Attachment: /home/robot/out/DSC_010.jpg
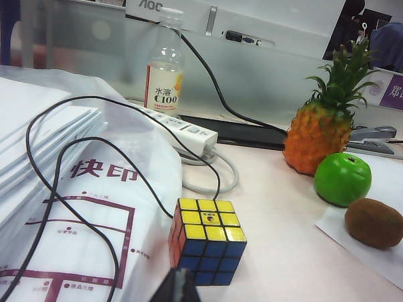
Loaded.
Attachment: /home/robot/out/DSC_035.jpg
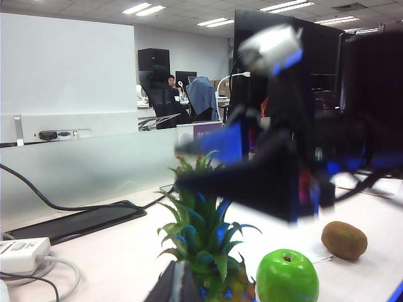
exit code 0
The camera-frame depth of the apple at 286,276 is 34.2 centimetres.
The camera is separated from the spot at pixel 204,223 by 23.2 centimetres.
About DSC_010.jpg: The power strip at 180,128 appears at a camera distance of 47.9 centimetres.
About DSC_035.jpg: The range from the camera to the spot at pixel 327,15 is 537.6 centimetres.
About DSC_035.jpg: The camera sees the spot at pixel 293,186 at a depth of 18.4 centimetres.
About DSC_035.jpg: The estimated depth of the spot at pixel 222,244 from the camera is 24.0 centimetres.
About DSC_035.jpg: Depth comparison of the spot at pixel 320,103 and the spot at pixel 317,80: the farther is the spot at pixel 317,80.
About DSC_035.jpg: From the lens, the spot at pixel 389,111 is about 22.4 centimetres away.
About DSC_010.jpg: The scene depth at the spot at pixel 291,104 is 73.2 centimetres.
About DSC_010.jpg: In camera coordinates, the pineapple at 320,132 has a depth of 47.8 centimetres.
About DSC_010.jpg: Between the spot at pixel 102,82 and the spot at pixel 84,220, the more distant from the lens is the spot at pixel 102,82.
